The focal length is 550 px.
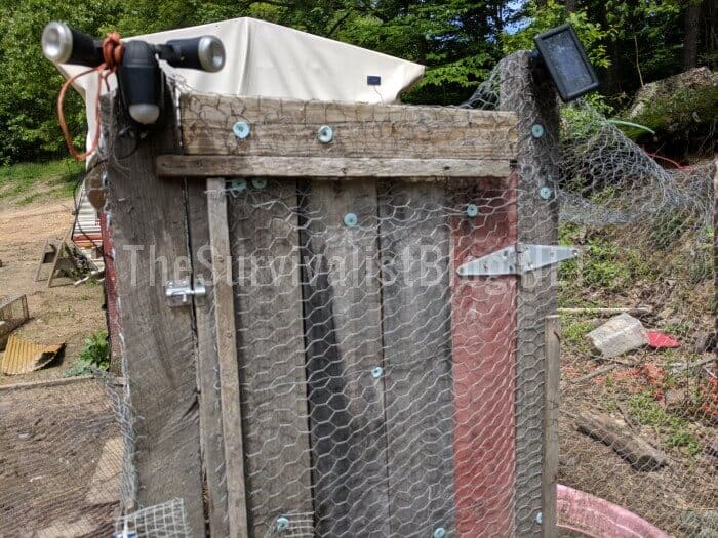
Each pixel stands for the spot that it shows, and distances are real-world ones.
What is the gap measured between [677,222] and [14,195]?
2130cm

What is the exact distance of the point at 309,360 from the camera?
141cm

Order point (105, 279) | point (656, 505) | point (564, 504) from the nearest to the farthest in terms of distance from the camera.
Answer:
point (564, 504) < point (656, 505) < point (105, 279)

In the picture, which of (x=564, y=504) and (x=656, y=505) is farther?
(x=656, y=505)

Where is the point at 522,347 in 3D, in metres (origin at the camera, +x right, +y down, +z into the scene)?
(0.51, 0.25, 1.71)

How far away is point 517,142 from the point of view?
159 centimetres

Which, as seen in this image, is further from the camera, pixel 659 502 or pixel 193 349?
pixel 659 502

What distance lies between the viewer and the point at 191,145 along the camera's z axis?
1191 mm

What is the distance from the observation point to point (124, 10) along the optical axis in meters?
12.9

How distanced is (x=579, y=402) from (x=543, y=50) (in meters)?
3.01

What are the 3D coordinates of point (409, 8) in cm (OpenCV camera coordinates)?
(102, -521, 1100)

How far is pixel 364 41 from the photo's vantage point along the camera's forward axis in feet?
34.0

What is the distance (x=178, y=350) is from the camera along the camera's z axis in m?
1.27

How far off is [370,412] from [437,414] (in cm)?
23

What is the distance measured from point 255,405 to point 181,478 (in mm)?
239

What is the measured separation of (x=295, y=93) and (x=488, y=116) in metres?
2.50

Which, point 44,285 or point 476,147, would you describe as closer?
point 476,147

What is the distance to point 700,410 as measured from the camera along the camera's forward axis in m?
3.62

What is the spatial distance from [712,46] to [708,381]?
29.3 ft

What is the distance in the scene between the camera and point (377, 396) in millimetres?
1514

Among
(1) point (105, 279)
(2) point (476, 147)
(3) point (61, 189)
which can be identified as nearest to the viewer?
(2) point (476, 147)

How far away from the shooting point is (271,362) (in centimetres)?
136

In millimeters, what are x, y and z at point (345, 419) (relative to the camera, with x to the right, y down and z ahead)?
(-37, 404, 1475)
